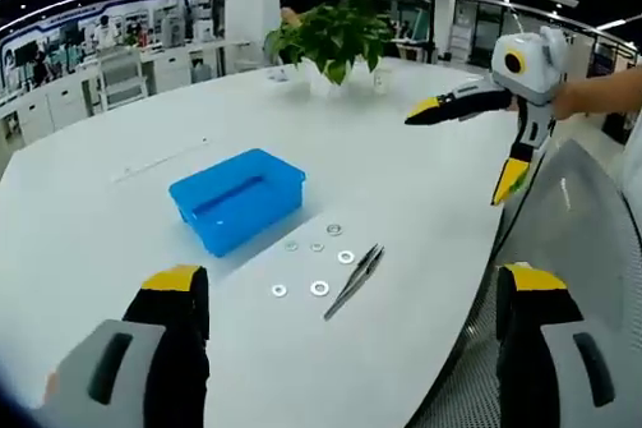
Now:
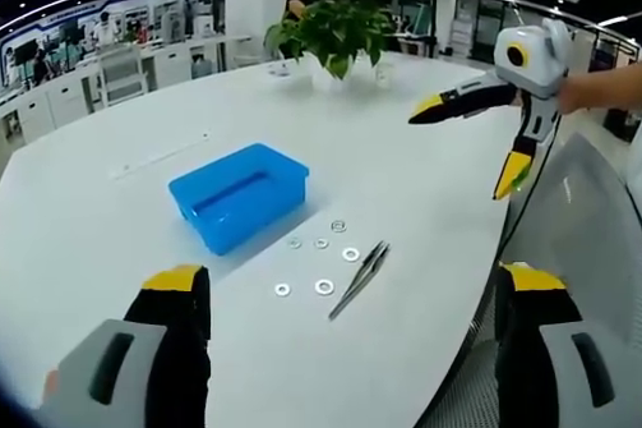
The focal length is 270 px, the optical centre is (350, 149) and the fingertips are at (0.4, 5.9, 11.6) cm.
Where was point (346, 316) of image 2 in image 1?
[341, 317]
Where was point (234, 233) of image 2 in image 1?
[232, 235]
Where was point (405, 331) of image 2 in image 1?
[398, 333]
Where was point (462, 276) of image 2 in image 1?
[455, 280]
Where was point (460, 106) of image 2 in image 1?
[456, 109]
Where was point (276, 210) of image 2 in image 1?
[273, 213]
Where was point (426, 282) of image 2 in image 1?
[420, 286]
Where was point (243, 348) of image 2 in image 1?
[241, 348]
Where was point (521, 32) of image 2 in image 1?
[519, 39]
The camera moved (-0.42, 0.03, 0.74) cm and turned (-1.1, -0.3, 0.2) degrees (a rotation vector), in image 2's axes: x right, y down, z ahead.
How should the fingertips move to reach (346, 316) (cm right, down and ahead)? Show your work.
Match in image 1: (341, 317)
Lens distortion: too large to triangulate
Depth by eye ≈ 22.6 cm
Right of the camera ≈ -0.4 cm
Down from the camera ≈ 16.2 cm
Offset = (right, down, depth) − fingertips = (-0.4, 16.2, 22.6) − (0.4, 5.9, 11.6) = (-0.8, 10.3, 11.0) cm
Between the fingers? no
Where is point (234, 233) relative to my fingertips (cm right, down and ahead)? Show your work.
Match in image 1: (232, 235)
Lens distortion: too large to triangulate
Depth by eye ≈ 28.2 cm
Right of the camera ≈ -13.5 cm
Down from the camera ≈ 9.7 cm
Offset = (right, down, depth) − fingertips = (-13.5, 9.7, 28.2) − (0.4, 5.9, 11.6) = (-13.9, 3.8, 16.6) cm
Between the fingers? no
